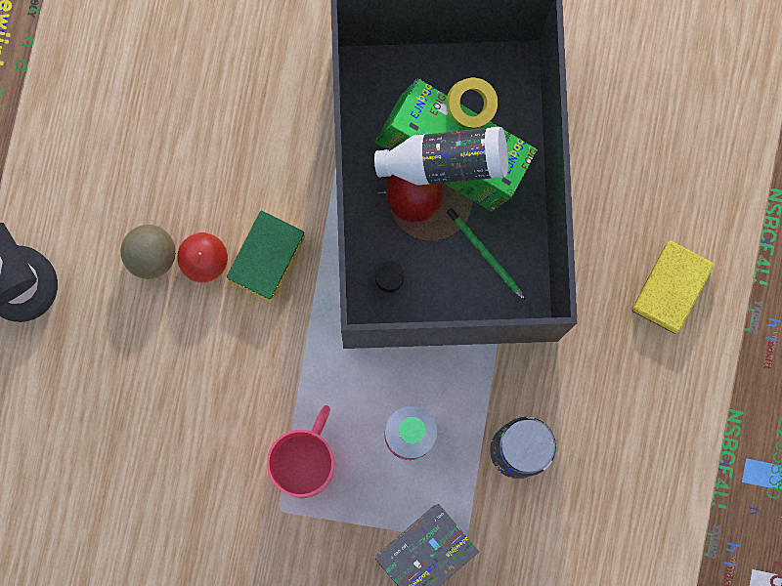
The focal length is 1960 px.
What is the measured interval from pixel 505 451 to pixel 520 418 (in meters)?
0.046

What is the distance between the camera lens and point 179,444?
2.356 metres

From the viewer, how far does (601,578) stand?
2.344 m

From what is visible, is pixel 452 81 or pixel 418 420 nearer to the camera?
pixel 418 420

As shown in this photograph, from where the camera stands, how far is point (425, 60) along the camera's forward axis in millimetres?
2412

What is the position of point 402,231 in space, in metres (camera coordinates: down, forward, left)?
(-0.074, 2.387, -0.014)

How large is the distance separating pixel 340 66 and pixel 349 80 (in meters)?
0.020

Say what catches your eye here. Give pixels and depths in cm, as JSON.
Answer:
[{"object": "bottle", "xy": [447, 157], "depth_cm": 218.1}, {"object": "cylinder", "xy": [389, 276], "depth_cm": 234.9}]

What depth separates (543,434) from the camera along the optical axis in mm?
2215

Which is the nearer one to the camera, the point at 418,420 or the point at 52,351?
the point at 418,420

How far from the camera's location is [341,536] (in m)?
2.346

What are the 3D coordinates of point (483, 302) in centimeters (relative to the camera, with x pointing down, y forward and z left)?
(1.1, 237.8, -11.2)

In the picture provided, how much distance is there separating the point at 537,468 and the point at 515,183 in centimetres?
32.8

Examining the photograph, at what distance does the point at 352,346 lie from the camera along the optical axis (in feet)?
7.684

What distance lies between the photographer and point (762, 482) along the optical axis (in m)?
3.197

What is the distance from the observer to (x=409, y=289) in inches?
93.64

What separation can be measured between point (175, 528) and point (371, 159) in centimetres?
50.6
